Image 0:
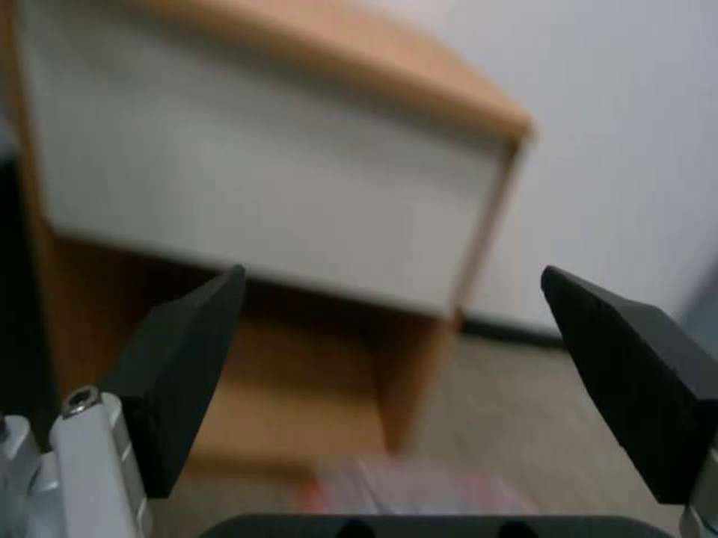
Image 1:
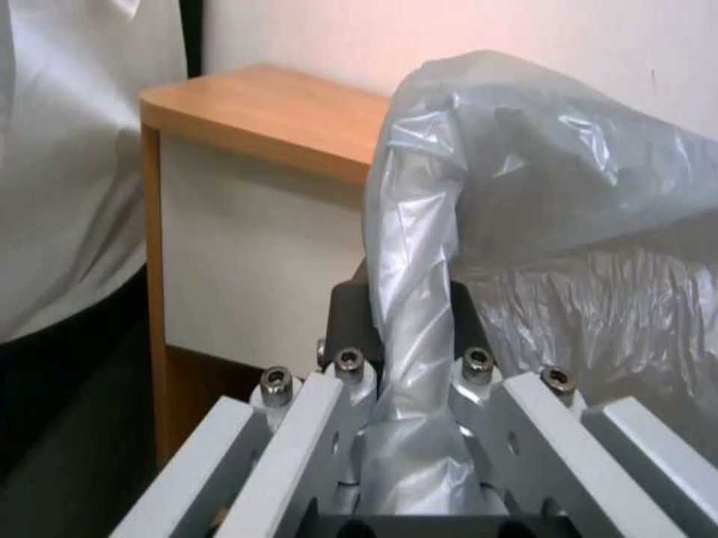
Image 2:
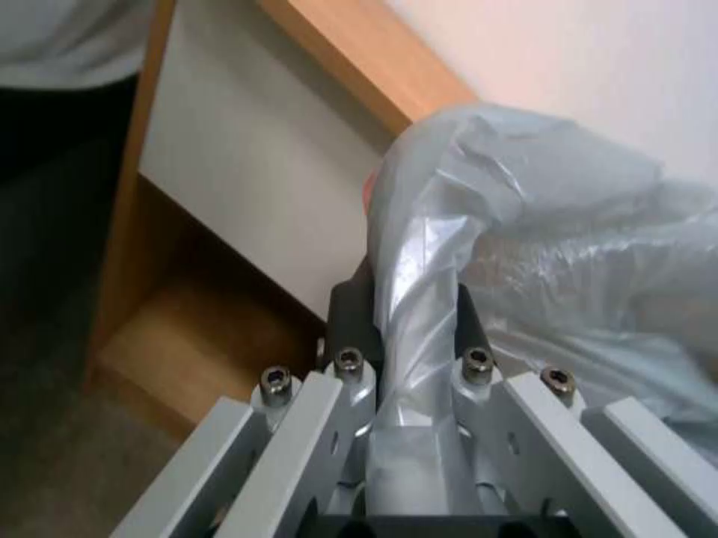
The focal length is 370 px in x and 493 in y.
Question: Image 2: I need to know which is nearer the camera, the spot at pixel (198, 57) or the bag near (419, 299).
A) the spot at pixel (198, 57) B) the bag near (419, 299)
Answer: B

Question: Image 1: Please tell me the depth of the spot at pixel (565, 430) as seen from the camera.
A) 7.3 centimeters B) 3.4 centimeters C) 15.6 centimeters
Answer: A

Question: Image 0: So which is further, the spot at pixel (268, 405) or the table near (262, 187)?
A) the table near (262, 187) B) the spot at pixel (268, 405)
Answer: B

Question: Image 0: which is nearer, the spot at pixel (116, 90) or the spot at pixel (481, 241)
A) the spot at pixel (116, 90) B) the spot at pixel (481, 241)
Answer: A

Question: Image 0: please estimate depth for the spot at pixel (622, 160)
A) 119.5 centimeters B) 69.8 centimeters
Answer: B

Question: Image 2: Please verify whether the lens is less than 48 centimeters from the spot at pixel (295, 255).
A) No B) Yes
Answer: B

